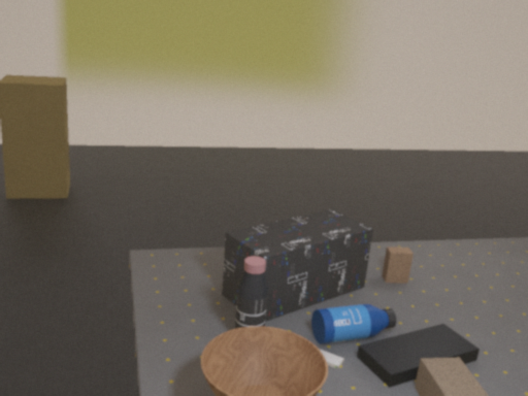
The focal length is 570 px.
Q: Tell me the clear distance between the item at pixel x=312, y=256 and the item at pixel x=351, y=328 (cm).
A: around 6 centimetres
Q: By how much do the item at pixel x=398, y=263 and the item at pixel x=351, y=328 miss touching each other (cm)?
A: around 16 centimetres
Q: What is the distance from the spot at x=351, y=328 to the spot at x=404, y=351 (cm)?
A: around 8 centimetres
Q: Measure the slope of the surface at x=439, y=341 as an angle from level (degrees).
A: around 0°
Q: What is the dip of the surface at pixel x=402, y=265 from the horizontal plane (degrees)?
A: around 90°
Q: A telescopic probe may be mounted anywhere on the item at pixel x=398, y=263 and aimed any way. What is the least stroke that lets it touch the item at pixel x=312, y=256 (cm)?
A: around 5 centimetres
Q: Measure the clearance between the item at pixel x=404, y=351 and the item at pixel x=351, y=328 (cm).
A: around 2 centimetres
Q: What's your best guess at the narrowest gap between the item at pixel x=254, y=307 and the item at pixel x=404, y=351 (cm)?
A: around 14 centimetres
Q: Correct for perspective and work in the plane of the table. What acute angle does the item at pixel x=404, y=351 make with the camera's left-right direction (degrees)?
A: around 28°
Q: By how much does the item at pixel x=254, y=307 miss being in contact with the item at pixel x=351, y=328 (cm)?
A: around 8 centimetres
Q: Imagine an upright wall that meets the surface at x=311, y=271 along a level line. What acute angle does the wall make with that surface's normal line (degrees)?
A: around 90°
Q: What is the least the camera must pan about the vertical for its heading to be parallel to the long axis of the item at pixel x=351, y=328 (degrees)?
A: around 70°
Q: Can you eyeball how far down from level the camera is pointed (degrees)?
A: around 20°
